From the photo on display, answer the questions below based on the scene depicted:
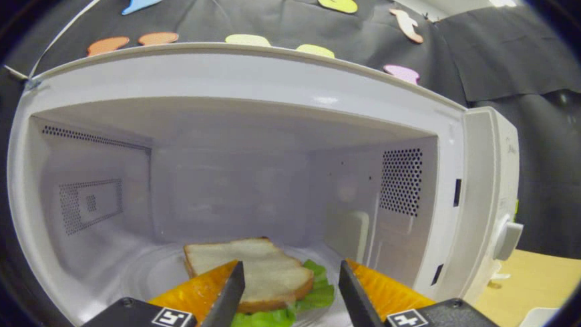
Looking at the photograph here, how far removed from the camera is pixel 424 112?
124 millimetres

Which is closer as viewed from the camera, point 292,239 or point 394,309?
point 394,309

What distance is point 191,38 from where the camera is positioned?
434mm

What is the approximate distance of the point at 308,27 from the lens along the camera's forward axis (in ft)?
1.941

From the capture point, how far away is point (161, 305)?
0.066 meters

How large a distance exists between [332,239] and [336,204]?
0.185 ft

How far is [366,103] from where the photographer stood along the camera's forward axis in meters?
0.110

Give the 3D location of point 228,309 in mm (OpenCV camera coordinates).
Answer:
(-34, 89, 86)

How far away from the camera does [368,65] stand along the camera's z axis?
25.26 inches

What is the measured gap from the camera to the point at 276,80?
3.80 inches

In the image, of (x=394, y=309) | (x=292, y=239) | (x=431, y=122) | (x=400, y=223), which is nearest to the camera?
(x=394, y=309)

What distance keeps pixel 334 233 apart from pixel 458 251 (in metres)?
0.178

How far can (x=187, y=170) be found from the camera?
335 mm

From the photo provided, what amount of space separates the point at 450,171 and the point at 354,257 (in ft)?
0.498

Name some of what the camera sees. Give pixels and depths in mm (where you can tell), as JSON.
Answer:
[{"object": "microwave", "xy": [257, 79], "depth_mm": 94}, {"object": "glass plate", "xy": [150, 271]}]

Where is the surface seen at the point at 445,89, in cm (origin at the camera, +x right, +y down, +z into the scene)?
(67.9, -39.0, 70.6)

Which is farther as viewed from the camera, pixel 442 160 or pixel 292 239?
pixel 292 239

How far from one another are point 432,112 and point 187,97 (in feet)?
0.509
